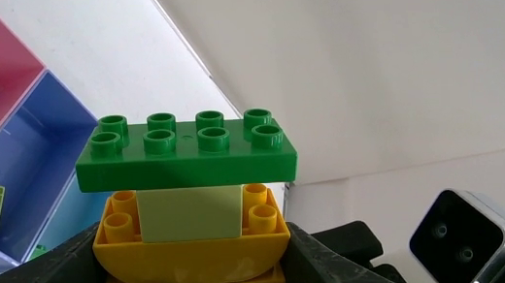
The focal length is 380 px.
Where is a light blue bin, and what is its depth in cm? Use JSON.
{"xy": [74, 208], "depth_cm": 42.7}
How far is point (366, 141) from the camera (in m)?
0.866
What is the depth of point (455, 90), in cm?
70.5
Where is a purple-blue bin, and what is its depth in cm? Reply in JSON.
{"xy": [41, 144], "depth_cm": 40.5}
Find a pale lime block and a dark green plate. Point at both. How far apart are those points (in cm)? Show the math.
Pale lime block: pixel (189, 214), depth ≈ 11.8 cm
Dark green plate: pixel (185, 149), depth ≈ 11.2 cm
Gap in the image plane ≈ 2.0 cm
Depth gap = 11.8 - 11.2 = 0.6 cm
Straight-line distance = √(gap in the image plane² + depth gap²) = √(2.0² + 0.6²) = 2.1 cm
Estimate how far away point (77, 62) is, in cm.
47.0
